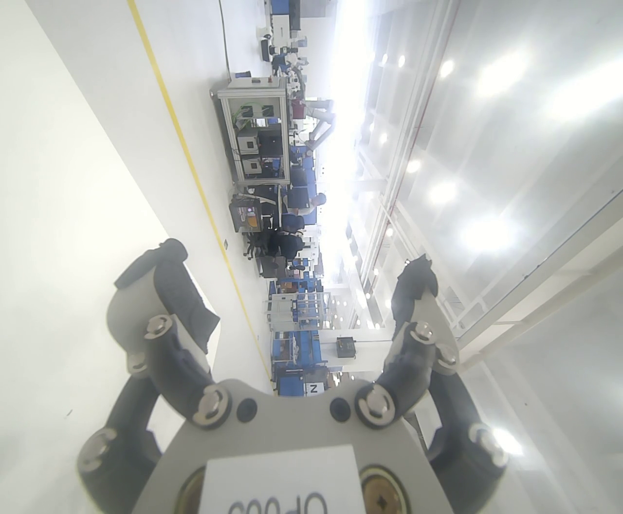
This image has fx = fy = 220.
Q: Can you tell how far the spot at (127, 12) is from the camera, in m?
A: 1.36 meters
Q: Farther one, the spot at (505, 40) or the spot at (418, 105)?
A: the spot at (418, 105)
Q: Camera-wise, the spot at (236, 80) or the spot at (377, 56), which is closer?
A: the spot at (236, 80)
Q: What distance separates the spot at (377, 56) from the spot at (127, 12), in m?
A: 6.68 meters
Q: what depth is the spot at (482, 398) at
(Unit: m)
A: 4.55 meters
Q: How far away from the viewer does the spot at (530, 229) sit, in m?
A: 3.64 meters
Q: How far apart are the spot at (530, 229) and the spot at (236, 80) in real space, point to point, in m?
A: 5.18 meters
